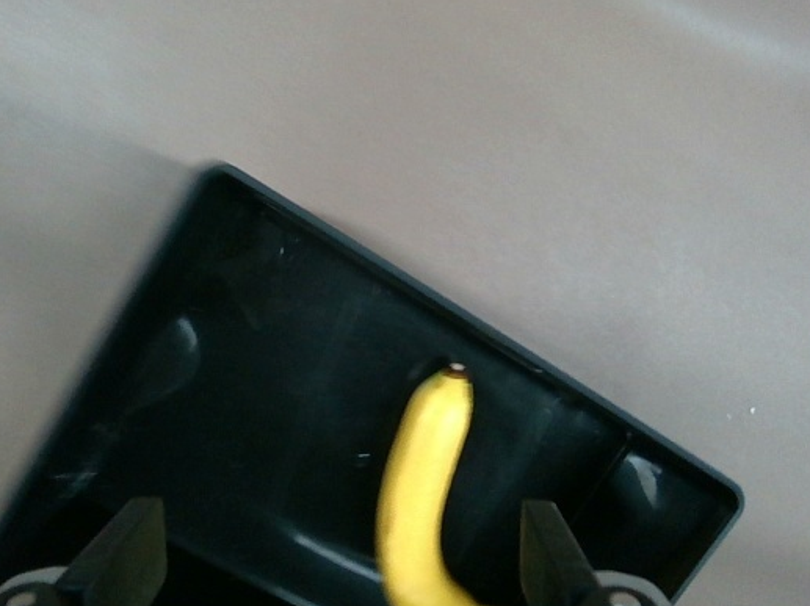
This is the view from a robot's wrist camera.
Right now, the banana @ column 426, row 598 is 24.1 cm from the gripper tips.
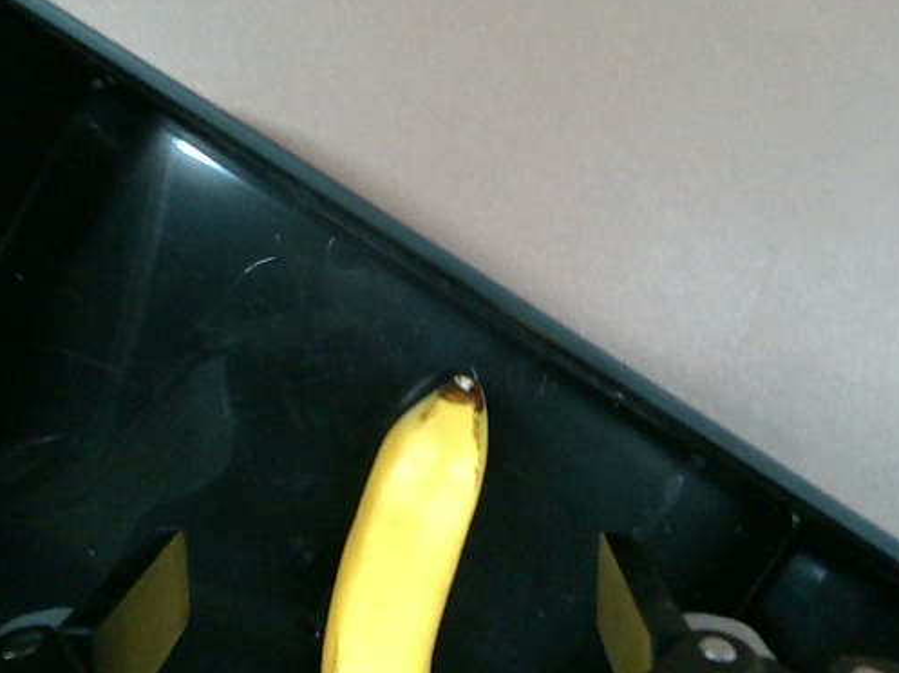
Right now, the banana @ column 416, row 507 is 5.3 cm from the gripper tips.
